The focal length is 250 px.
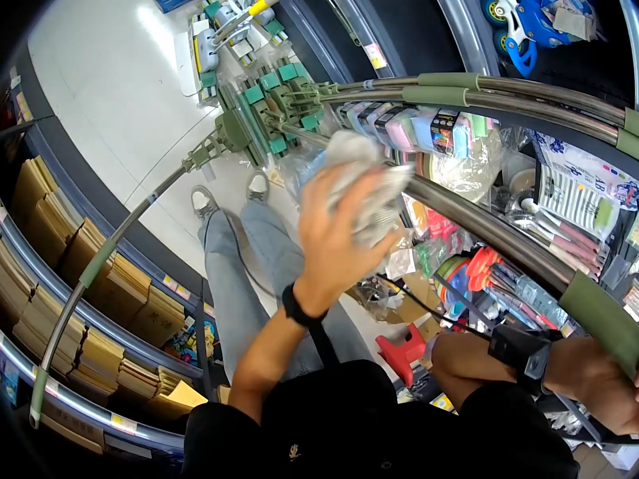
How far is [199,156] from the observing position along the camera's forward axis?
0.668m

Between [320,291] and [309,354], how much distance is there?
0.936 feet

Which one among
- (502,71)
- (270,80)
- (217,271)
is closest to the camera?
(502,71)

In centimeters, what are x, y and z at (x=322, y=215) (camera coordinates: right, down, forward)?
(0.2, -2.3, 23.1)

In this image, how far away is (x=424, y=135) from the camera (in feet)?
1.575

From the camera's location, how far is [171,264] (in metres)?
0.999

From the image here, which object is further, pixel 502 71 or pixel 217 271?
pixel 217 271

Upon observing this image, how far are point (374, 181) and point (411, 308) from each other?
5.370 ft

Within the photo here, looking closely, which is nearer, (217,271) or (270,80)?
(217,271)

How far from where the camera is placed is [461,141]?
1.388ft

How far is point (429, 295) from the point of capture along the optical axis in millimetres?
1645

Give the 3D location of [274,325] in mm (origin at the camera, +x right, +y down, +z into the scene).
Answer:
(-61, 113, 304)

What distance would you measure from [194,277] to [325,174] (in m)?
1.038

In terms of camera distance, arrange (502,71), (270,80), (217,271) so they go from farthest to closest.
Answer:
(270,80) > (217,271) > (502,71)

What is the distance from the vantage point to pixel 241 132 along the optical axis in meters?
0.859

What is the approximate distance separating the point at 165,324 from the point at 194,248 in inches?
14.70

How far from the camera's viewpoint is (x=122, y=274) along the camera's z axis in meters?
0.682

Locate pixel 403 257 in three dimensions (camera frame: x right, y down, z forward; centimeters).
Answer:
(45.8, 10.0, 128.9)

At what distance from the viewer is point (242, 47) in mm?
671

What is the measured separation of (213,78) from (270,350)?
91.2cm

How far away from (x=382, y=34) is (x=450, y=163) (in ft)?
1.194

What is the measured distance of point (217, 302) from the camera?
555 millimetres
